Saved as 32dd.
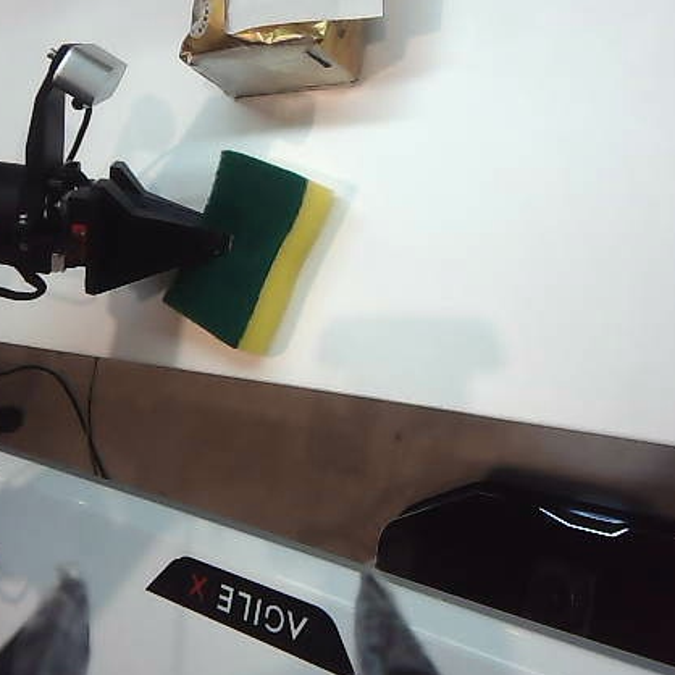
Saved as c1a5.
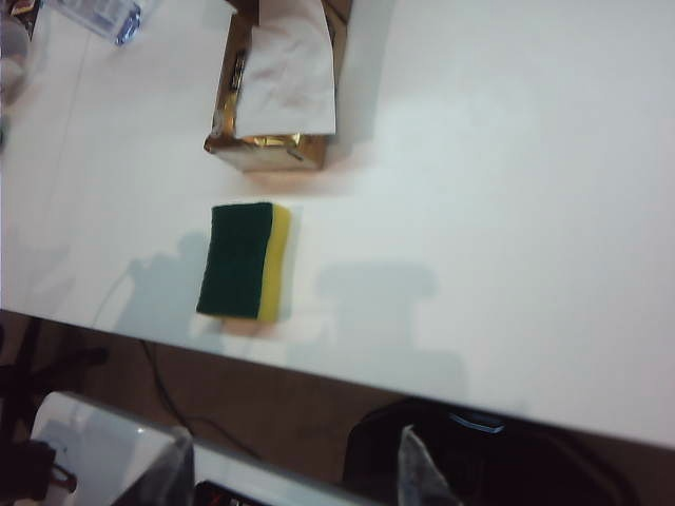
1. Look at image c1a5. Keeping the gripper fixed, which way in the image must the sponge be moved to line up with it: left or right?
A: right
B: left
A
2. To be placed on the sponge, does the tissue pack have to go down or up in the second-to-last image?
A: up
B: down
B
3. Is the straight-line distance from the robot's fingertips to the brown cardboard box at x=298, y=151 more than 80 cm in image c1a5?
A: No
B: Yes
A
